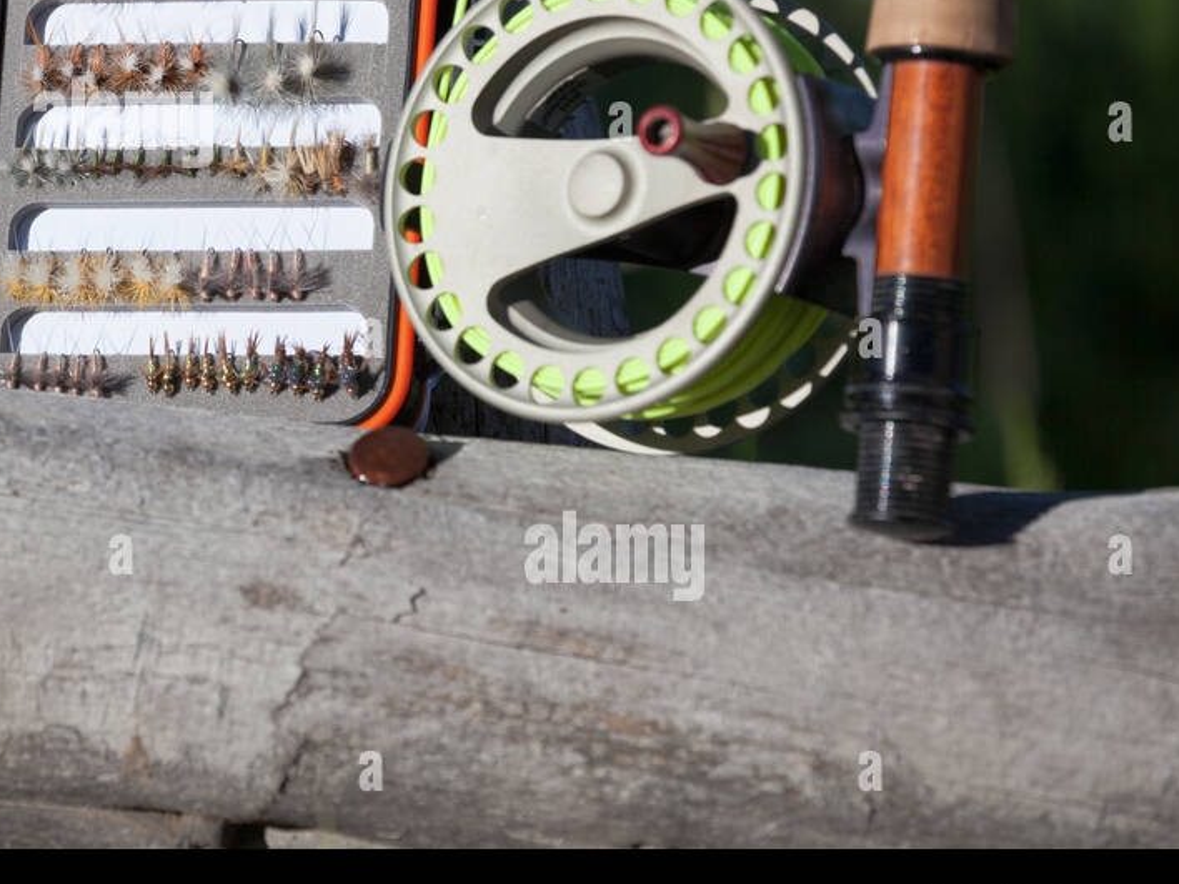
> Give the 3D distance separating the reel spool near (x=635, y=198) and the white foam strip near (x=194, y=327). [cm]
9.7 centimeters.
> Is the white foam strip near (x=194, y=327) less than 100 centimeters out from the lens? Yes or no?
Yes.
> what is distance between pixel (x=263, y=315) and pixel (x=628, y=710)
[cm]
11.3 centimeters.
